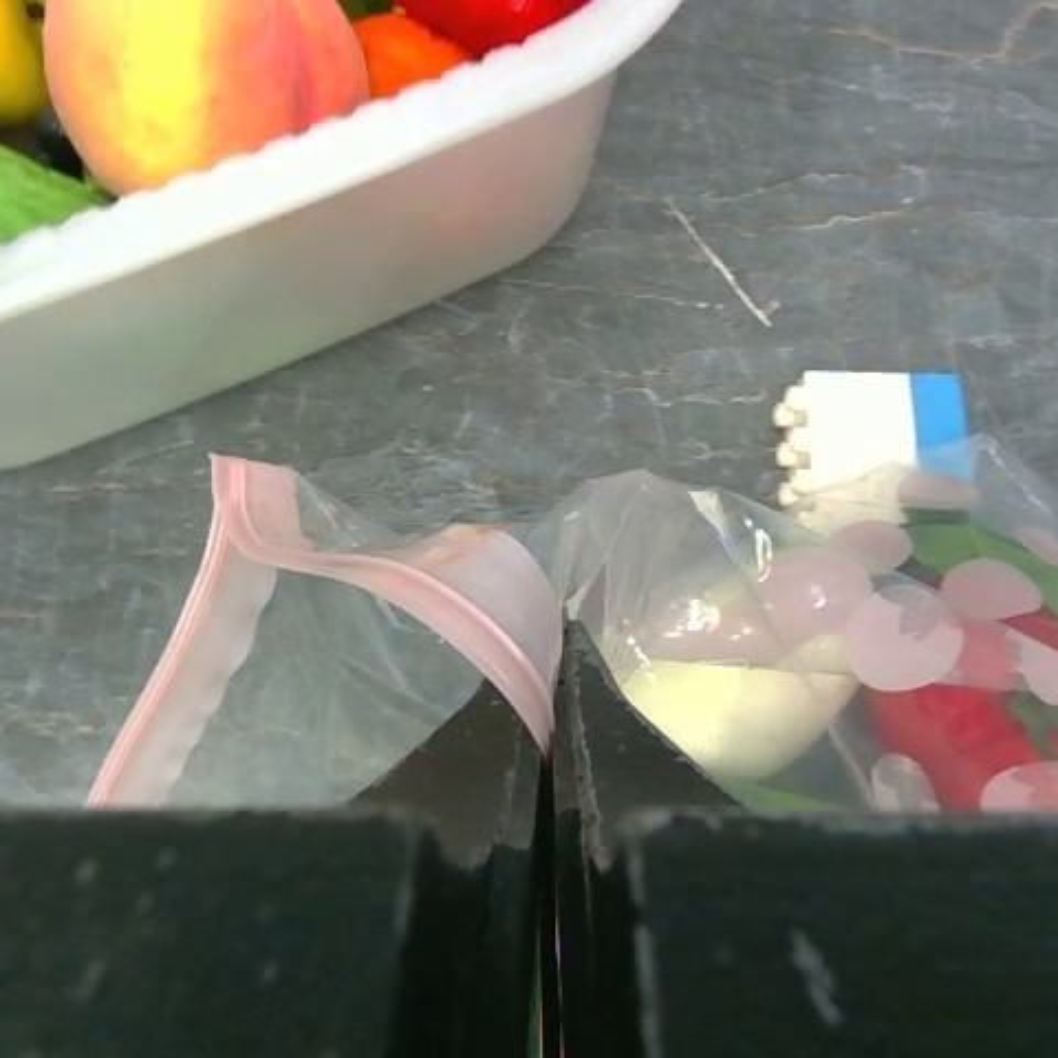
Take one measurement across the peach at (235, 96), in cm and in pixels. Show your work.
True size ~ 7.8 cm
Opposite edges: (51, 96), (366, 96)
Size in the image = 366 - 51 = 315 px
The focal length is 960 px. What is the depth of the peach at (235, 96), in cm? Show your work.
Distance = focal length * true size / size in the image = 960 * 7.8 / 315 = 23.8 cm
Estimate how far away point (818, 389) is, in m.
0.342
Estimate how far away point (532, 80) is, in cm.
23.0
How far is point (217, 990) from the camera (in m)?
0.030
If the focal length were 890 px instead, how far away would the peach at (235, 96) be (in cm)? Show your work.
Distance = focal length * true size / size in the image = 890 * 7.8 / 315 = 22.0 cm
